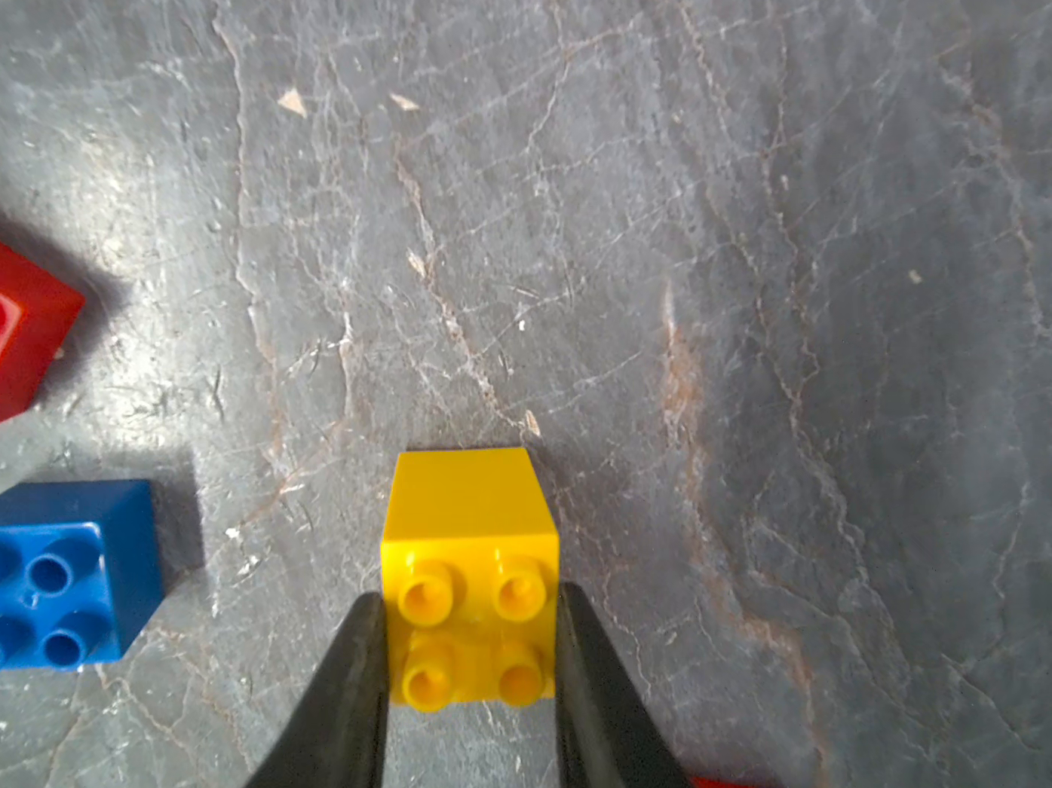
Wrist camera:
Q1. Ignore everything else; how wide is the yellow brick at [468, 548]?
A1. 1.2 in.

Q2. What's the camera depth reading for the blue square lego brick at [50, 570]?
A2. 4.1 in.

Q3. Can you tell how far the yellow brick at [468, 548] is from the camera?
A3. 3.5 in.

